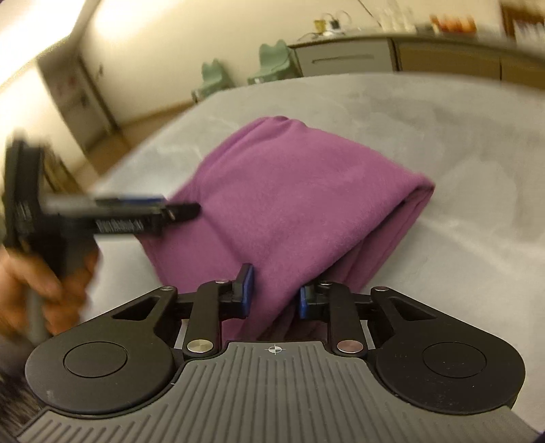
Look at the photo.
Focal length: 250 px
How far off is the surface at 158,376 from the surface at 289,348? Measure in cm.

Around 3 centimetres

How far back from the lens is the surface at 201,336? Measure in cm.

Around 7 centimetres

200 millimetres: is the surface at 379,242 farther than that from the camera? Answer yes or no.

No

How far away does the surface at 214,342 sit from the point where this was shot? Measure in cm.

Around 6 centimetres

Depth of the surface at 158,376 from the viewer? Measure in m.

Around 0.05 metres

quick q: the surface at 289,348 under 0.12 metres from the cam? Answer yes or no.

Yes

